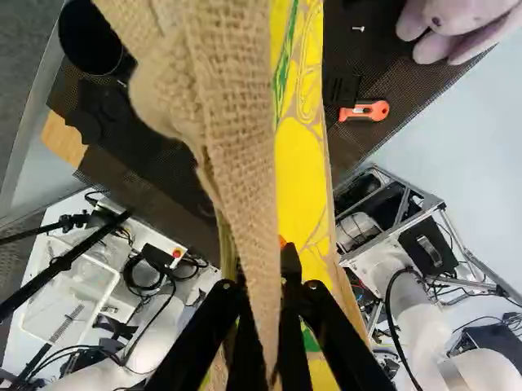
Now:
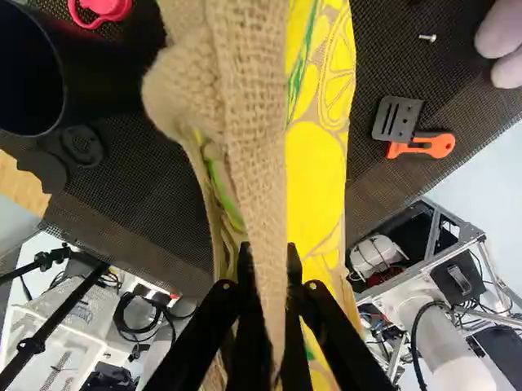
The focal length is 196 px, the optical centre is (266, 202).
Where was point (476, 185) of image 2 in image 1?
[459, 176]
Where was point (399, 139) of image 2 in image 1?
[345, 105]
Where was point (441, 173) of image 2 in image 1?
[384, 135]
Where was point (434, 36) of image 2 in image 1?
[363, 27]
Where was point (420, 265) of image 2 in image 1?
[389, 232]
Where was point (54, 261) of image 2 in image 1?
[74, 224]
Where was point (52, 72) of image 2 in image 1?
[106, 47]
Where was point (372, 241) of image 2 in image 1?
[352, 217]
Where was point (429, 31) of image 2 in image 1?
[359, 24]
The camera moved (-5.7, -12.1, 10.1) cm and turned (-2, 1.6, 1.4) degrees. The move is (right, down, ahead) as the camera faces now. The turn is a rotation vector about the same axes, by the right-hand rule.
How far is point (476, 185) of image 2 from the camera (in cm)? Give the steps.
In image 1: (459, 176)
Lens distortion: too large to triangulate
Estimated depth ≈ 101.3 cm
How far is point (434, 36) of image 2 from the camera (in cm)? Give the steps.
In image 1: (363, 27)
Lens distortion: too large to triangulate
Estimated depth ≈ 23.7 cm
